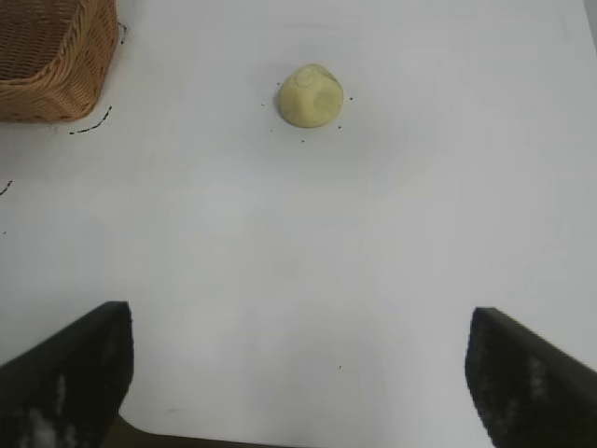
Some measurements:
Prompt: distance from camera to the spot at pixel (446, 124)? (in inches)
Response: The spot at pixel (446, 124) sits about 17.8 inches away.

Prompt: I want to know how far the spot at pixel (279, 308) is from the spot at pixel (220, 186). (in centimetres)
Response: I get 12.6 centimetres.

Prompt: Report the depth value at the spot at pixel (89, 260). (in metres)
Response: Somewhere near 0.400 metres.

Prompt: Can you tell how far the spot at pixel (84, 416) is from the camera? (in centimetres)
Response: Estimated at 9.7 centimetres.

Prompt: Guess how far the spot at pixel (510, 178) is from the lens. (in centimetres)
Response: That's 42.1 centimetres.

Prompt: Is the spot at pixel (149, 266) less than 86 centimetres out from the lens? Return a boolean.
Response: true

